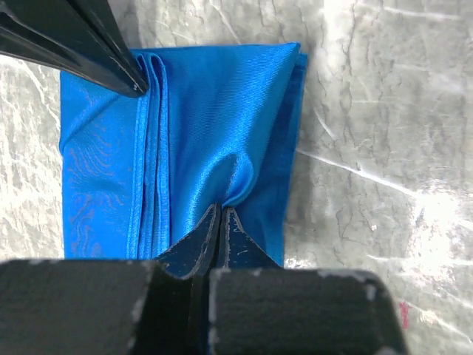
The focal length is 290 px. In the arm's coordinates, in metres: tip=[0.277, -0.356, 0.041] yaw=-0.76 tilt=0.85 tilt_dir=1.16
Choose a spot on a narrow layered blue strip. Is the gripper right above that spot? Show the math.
Narrow layered blue strip: at (199, 118)
Spot straight below the gripper: (238, 206)
Gap right in the picture ≈ -0.026 m
Gap up in the picture ≈ 0.050 m
Picture right, in the arm's axes = (cos(yaw), sin(yaw)) = (cos(-0.76), sin(-0.76)) = (0.725, -0.689)
Picture up, in the arm's axes = (-sin(yaw), cos(yaw)) = (0.689, 0.725)
Move = gap right × picture right + gap up × picture up = -0.026 × (0.725, -0.689) + 0.050 × (0.689, 0.725) = (0.016, 0.054) m
Target = tip + move = (0.277, -0.356) + (0.016, 0.054) = (0.293, -0.302) m
Length of the move = √(0.016² + 0.054²) = 0.056 m
Lined up (within 0.02 m)? 0.056 ≥ 0.02, so no
